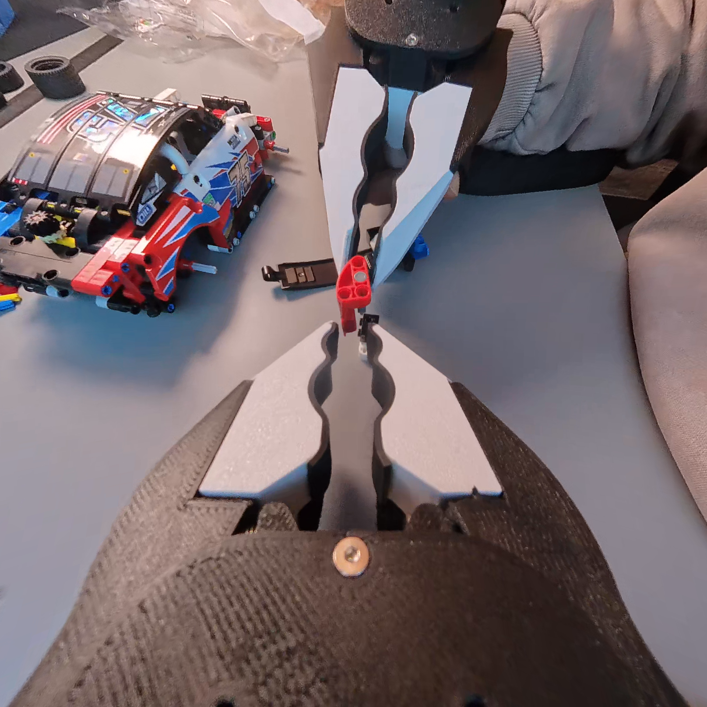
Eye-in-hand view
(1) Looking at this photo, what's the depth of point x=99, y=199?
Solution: Estimated at 16.0 cm.
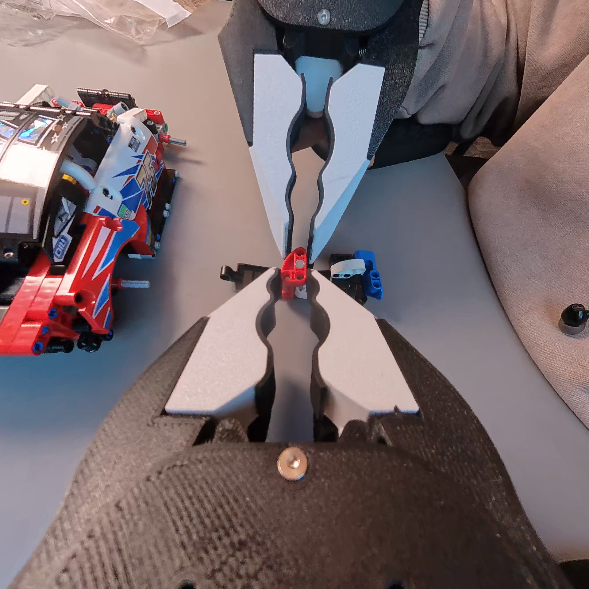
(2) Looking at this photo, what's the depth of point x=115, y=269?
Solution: Estimated at 17.8 cm.
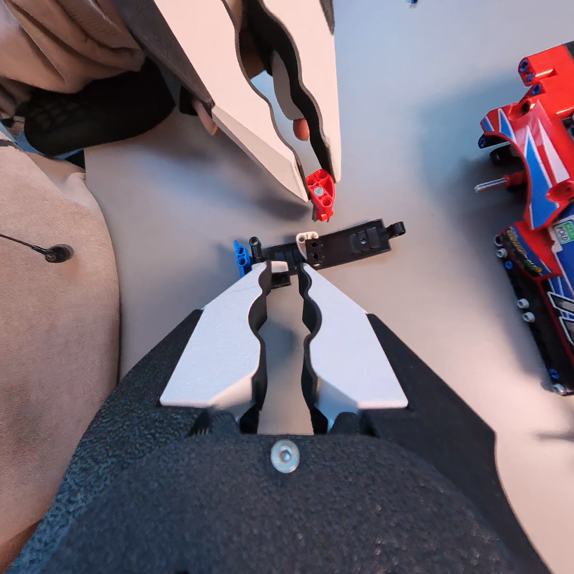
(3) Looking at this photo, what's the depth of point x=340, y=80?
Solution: Estimated at 20.0 cm.
